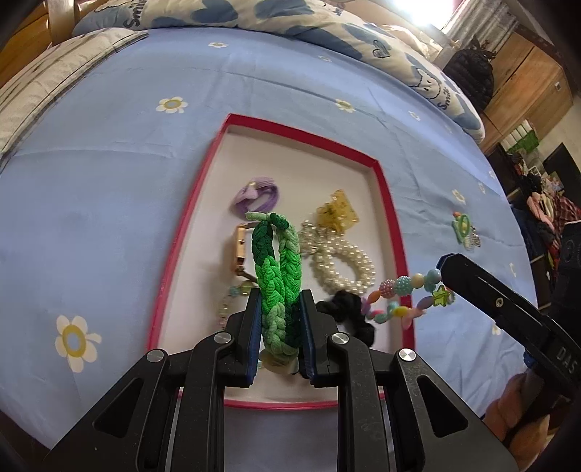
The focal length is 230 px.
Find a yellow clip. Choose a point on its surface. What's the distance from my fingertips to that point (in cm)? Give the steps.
Where the fingertips would meet: pixel (279, 298), depth ≈ 13.1 cm
Yellow clip: pixel (337, 215), depth ≈ 21.7 cm
Ahead = object depth - fingertip depth = 21.7 - 13.1 = 8.6 cm
Right of the fingertips ≈ 5.7 cm
Down from the fingertips ≈ -5.9 cm
Total distance = √(ahead² + right² + down²) = √(8.6² + 5.7² + (-5.9)²) = 11.9 cm
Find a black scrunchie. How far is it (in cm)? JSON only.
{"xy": [344, 307], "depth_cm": 17.6}
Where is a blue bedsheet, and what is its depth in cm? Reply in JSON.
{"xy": [93, 190], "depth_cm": 16.6}
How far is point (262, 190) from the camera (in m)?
0.218
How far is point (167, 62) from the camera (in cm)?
30.0
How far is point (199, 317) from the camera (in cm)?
15.4
